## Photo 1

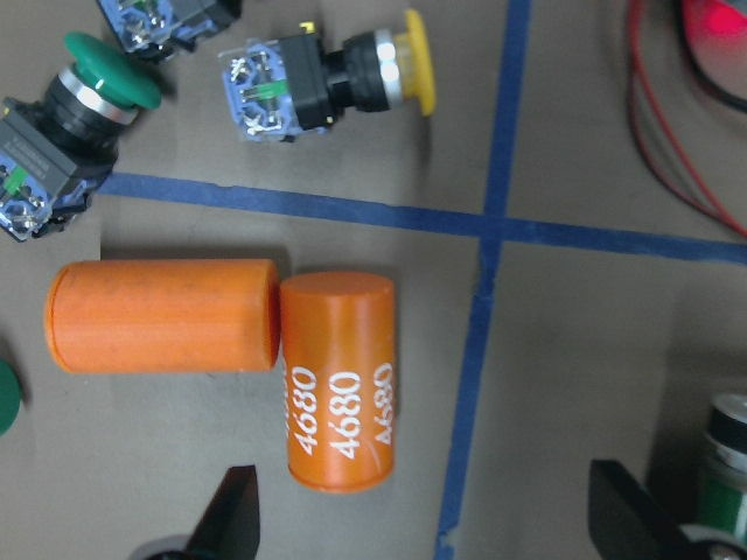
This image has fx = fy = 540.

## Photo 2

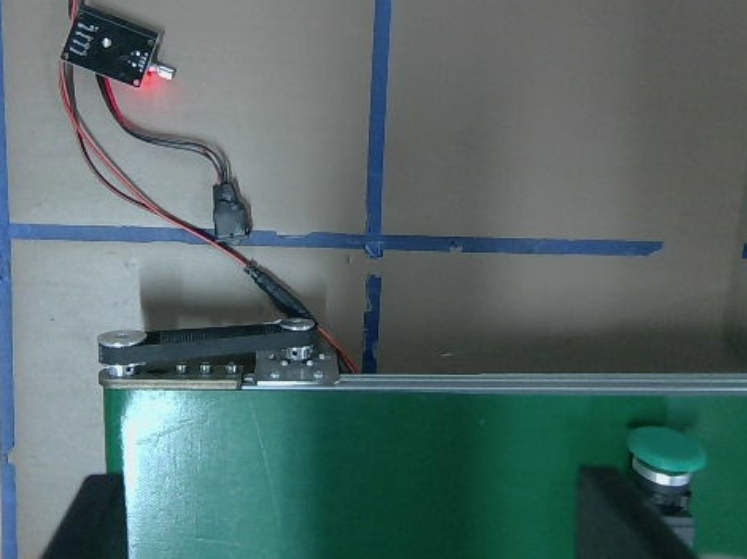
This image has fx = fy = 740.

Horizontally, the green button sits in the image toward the right.
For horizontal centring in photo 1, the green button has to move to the right.
